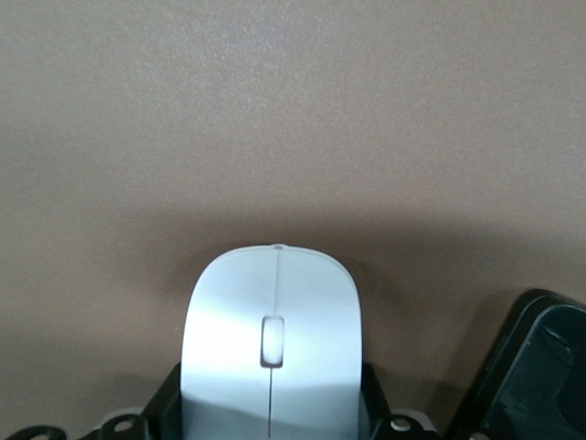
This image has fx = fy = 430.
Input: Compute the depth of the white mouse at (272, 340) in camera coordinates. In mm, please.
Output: 126mm
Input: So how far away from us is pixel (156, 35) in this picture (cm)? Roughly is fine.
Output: 13cm
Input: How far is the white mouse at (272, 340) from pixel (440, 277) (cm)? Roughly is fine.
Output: 6cm
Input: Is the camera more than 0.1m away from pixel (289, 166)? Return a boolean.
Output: true
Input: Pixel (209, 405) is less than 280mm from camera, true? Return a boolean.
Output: true
